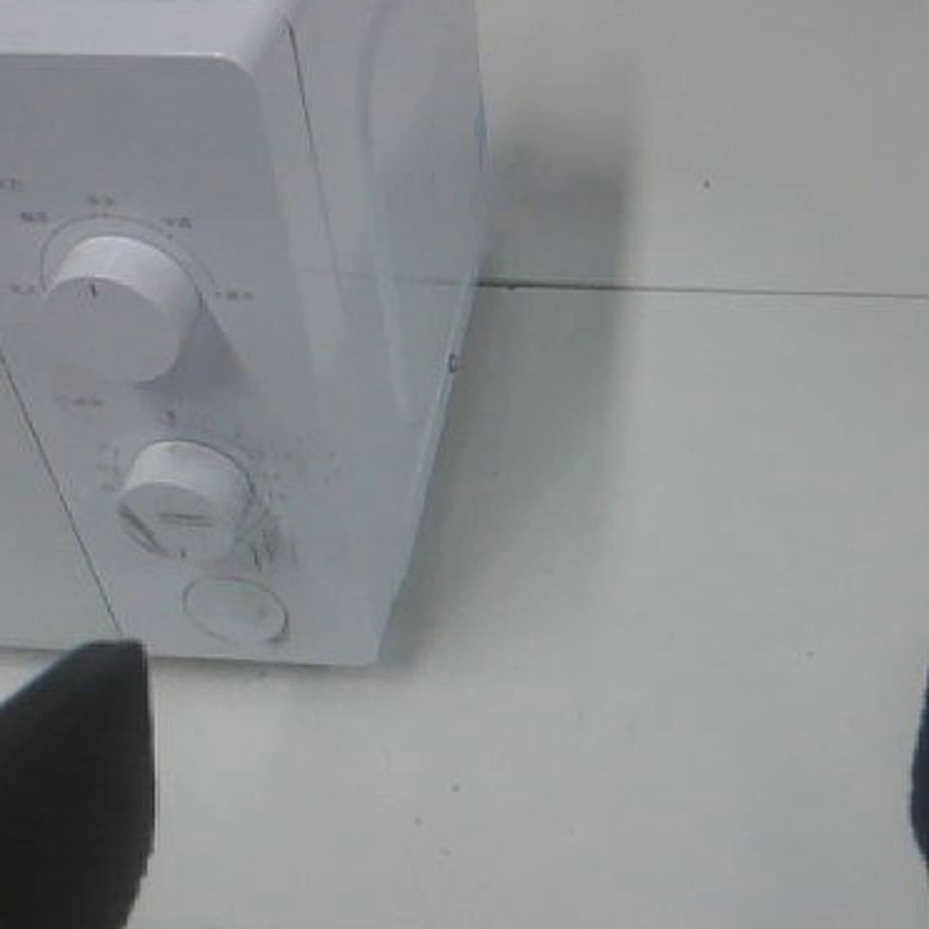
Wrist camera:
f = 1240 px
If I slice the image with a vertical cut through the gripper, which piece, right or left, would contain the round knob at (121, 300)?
left

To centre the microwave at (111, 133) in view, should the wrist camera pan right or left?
left

